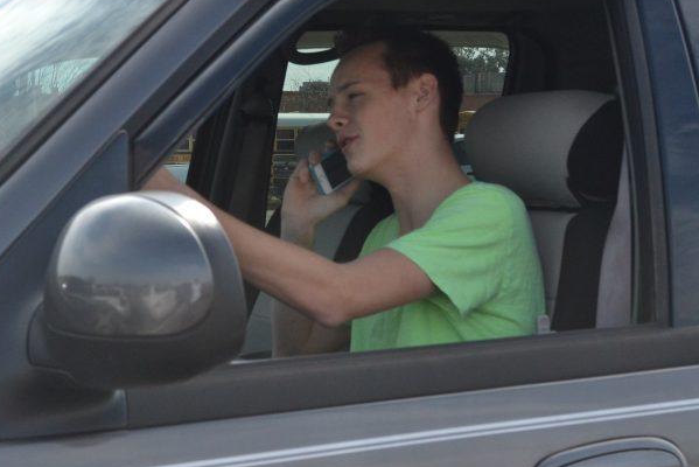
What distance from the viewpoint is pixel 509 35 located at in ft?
11.5

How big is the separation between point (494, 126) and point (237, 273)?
1385 mm

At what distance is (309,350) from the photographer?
305 centimetres

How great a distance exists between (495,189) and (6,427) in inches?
50.3

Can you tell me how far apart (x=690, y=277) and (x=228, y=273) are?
0.84 metres

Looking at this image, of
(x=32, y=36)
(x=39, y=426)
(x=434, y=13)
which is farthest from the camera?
(x=434, y=13)

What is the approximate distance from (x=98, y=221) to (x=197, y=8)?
448 millimetres

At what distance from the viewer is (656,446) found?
203cm

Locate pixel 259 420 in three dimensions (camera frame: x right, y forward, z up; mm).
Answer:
(-114, 1811, -237)

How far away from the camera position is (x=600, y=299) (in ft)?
8.37

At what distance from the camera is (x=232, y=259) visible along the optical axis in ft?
5.37

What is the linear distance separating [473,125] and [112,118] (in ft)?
4.28

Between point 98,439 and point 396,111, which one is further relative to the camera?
point 396,111

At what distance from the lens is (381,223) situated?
10.8ft

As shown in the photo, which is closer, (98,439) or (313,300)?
(98,439)

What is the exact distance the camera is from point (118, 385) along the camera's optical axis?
163 cm

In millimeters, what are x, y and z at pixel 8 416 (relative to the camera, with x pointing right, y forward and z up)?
(-403, 1670, -217)

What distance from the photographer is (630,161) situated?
2281 mm

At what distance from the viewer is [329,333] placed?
303 cm

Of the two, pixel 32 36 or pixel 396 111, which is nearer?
pixel 32 36

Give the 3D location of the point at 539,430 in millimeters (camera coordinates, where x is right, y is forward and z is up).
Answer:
(257, 1976, -267)

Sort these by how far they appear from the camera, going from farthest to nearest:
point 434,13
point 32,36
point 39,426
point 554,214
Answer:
point 434,13
point 554,214
point 32,36
point 39,426

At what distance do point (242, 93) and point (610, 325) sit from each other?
144cm
